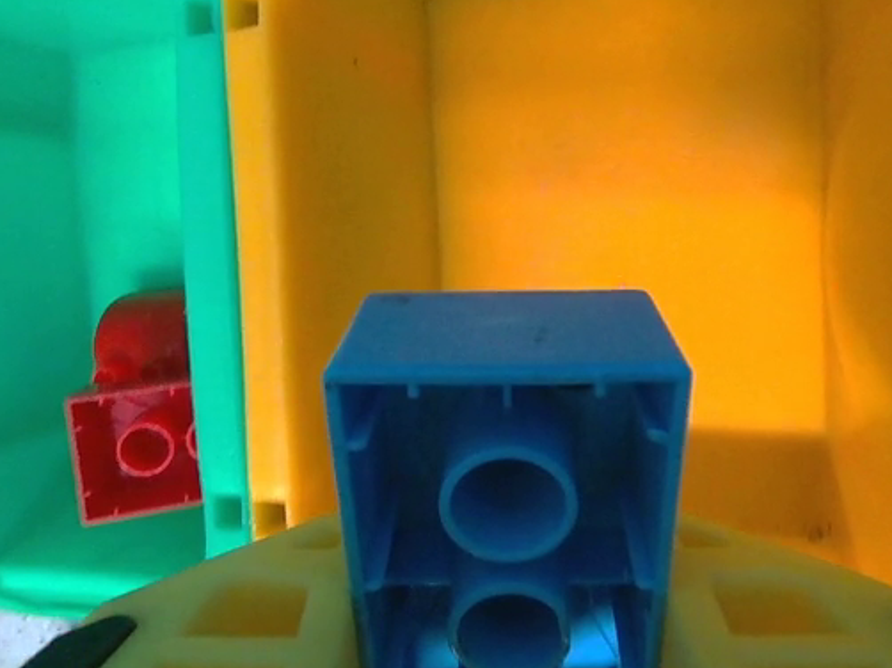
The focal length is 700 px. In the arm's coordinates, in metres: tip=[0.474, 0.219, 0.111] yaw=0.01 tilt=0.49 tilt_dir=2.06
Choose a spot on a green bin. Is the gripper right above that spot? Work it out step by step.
Green bin: pixel (36, 116)
Where the gripper would land: (510, 540)
Error right in the picture ≈ -0.164 m
Error up in the picture ≈ 0.084 m
Picture right, in the arm's axes = (cos(yaw), sin(yaw)) = (cos(0.01), sin(0.01)) = (1.000, 0.010)
Picture up, in the arm's axes = (-sin(yaw), cos(yaw)) = (-0.010, 1.000)
Move = error right × picture right + error up × picture up = -0.164 × (1.000, 0.010) + 0.084 × (-0.010, 1.000) = (-0.165, 0.082) m
New position = tip + move = (0.474, 0.219) + (-0.165, 0.082) = (0.309, 0.301) m
Distance to move = √((-0.165)² + 0.082²) = 0.184 m
Lined up (within 0.02 m)? 0.184 ≥ 0.02, so no
